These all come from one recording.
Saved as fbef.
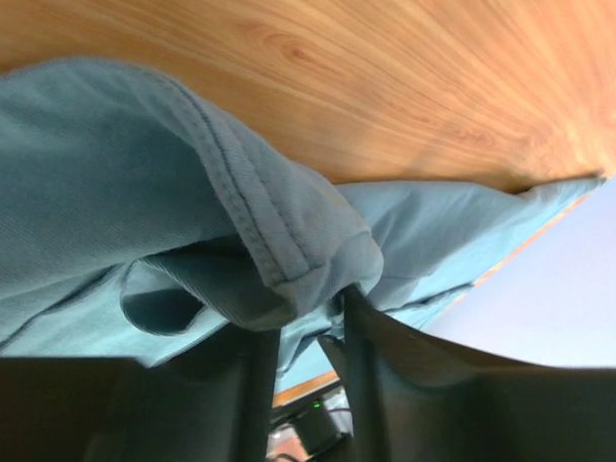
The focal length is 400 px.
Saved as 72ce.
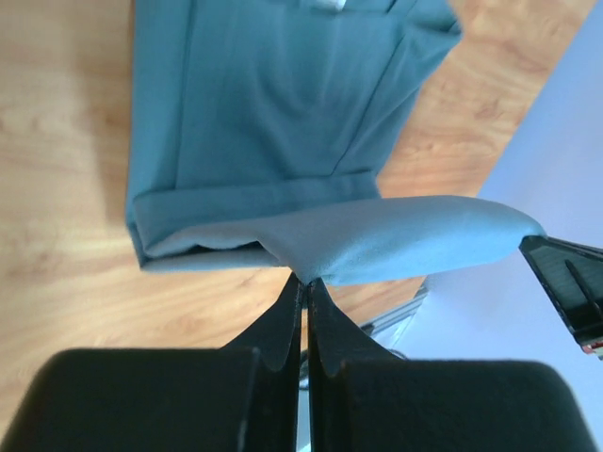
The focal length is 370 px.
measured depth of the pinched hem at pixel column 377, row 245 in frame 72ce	16.7 centimeters
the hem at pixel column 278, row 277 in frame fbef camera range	7.8 centimeters
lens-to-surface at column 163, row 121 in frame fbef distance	8.2 centimeters
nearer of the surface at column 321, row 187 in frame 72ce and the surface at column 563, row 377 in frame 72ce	The surface at column 321, row 187 in frame 72ce
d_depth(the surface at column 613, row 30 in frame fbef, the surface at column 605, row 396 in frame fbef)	16.5 centimeters
